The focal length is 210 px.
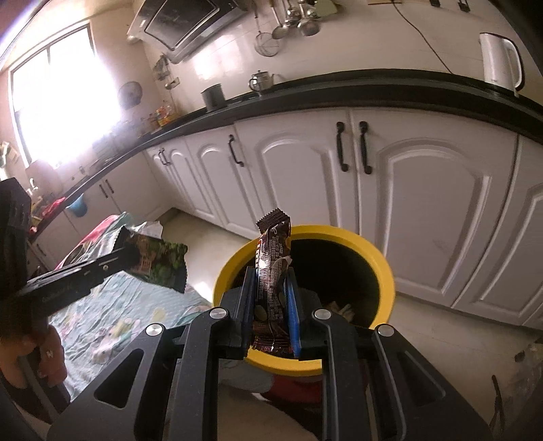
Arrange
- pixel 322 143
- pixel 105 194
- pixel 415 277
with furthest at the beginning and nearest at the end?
1. pixel 105 194
2. pixel 415 277
3. pixel 322 143

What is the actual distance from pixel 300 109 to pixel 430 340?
0.859 meters

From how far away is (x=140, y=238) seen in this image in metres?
0.168

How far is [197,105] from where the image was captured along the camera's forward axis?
1.532 metres

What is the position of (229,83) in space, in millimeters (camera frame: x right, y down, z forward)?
(-281, -962, 1183)

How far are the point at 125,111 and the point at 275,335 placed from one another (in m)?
2.402

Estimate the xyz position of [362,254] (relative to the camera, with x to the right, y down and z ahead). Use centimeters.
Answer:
(15.7, 5.3, 32.5)

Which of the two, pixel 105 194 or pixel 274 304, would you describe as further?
pixel 105 194

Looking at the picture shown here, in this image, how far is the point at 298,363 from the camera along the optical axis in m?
0.192

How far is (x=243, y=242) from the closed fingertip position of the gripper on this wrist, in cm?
112.1

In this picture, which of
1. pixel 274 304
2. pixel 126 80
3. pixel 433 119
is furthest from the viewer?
pixel 126 80

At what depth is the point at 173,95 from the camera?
162.4 cm

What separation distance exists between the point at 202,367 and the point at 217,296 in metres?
0.258

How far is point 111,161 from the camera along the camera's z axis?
1408 millimetres

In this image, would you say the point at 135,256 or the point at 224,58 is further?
the point at 224,58

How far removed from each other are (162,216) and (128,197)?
37.4 centimetres

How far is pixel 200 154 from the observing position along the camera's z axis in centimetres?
88.4

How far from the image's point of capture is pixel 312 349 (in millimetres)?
65

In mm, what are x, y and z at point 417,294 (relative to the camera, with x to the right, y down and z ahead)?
(503, 244, 547)

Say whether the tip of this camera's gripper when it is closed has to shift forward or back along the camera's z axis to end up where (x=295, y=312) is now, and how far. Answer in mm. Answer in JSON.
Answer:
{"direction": "back", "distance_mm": 47}

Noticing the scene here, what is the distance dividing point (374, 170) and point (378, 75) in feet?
1.966

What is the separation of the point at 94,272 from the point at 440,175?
0.555 metres

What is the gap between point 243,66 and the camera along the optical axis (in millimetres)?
1033

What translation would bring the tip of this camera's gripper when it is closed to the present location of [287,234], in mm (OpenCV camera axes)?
(9, -30, -3)

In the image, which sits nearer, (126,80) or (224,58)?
(224,58)

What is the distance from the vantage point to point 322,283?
0.434 metres

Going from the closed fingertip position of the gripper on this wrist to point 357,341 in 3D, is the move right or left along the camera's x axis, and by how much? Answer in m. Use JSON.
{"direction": "right", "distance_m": 0.033}
